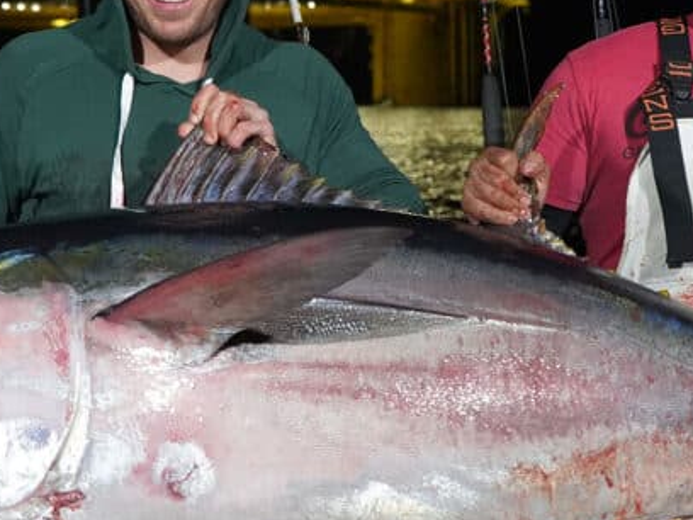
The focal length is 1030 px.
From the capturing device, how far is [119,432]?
1.68 metres

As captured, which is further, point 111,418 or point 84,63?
point 84,63

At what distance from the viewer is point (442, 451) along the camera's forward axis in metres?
1.79

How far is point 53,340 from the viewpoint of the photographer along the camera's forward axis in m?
1.70

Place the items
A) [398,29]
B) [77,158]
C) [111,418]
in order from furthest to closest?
[398,29] → [77,158] → [111,418]

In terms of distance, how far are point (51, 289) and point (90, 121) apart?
104 centimetres

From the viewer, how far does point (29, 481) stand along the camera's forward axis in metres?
1.67

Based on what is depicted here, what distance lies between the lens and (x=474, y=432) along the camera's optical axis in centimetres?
181

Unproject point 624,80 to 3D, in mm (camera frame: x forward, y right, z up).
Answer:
(2878, 788, 508)

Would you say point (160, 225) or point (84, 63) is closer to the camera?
point (160, 225)

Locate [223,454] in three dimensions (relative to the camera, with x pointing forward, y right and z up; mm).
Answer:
(1699, -196, -307)

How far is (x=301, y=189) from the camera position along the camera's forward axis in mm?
2082

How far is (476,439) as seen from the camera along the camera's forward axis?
5.93 ft

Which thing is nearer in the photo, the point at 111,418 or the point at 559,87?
the point at 111,418

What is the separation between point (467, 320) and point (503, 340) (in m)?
0.07

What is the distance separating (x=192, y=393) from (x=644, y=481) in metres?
0.84

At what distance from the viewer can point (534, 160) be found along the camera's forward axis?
2.35 m

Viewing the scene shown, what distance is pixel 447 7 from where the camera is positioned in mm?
53171

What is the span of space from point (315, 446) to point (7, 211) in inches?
53.9

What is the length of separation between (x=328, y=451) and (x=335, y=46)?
5944 centimetres

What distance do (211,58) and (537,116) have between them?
0.89 meters

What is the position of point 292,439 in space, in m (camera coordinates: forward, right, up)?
(1.73, -0.09, -0.29)

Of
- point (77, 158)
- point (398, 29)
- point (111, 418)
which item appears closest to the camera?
point (111, 418)
